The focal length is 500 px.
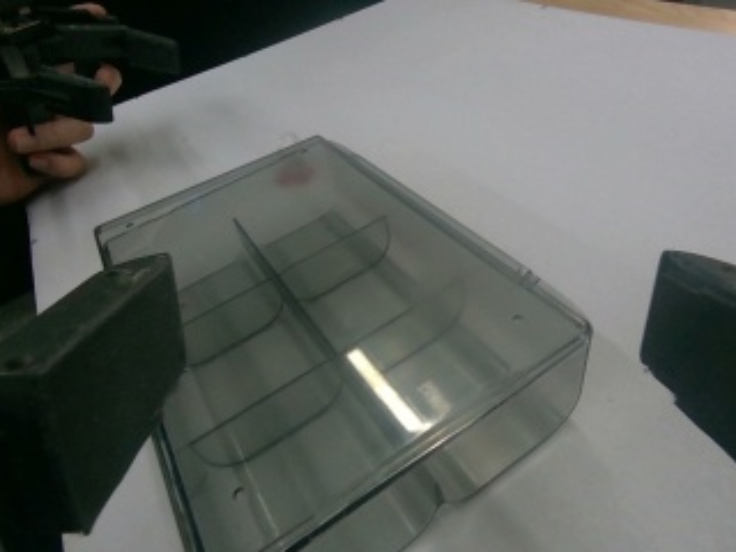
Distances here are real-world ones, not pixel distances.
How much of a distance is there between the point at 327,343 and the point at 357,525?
8.4cm

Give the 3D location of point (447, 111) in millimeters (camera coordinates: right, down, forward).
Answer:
(58, -119, 361)

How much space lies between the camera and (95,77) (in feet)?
1.233

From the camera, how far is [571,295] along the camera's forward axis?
214 millimetres

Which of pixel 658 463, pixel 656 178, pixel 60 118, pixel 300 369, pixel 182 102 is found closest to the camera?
pixel 658 463

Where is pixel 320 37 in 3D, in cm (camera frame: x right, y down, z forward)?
(-5.1, -26.0, 54.4)

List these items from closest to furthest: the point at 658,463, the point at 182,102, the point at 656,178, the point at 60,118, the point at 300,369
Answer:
the point at 658,463
the point at 300,369
the point at 656,178
the point at 60,118
the point at 182,102

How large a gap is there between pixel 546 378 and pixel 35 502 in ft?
0.402

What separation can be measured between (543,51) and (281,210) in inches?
10.93

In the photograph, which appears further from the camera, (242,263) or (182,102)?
(182,102)

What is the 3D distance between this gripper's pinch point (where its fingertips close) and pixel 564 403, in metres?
0.081

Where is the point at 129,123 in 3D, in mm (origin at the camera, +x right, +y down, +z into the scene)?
(-220, -142, 464)

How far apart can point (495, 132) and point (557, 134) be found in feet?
0.129

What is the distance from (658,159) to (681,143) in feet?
0.070

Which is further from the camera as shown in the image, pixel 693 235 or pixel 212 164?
pixel 212 164

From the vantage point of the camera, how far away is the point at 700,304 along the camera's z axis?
0.247 feet

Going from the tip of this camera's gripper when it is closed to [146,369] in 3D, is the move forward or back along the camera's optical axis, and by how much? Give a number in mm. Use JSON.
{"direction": "back", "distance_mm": 34}

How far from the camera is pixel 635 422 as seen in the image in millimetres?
168

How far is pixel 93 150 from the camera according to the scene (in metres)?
0.431

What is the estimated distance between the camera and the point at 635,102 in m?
0.321

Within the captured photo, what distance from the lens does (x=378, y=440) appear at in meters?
0.179

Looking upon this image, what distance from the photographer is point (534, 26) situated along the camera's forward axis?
45.3cm

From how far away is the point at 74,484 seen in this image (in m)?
0.063

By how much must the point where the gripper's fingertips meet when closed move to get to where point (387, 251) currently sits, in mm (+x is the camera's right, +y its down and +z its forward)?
(-1, -19, 138)

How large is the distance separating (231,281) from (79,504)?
0.662 feet

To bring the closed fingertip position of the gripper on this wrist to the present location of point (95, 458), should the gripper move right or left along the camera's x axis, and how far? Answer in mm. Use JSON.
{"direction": "left", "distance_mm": 47}
